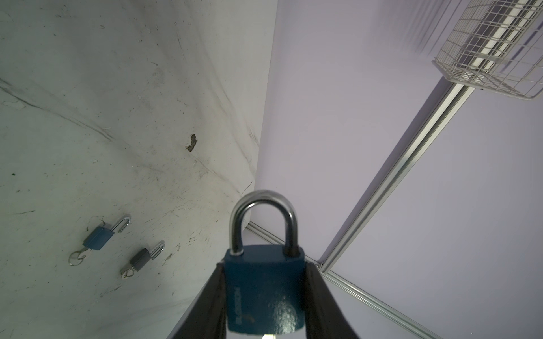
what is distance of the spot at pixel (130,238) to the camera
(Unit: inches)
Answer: 12.0 inches
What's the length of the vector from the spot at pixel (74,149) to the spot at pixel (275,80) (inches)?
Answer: 17.7 inches
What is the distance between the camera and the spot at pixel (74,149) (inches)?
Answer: 7.6 inches
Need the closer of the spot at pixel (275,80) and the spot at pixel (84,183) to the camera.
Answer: the spot at pixel (84,183)
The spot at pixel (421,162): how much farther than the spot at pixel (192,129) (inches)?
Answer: 4.2 inches
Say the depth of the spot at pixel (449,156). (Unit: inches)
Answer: 16.1 inches
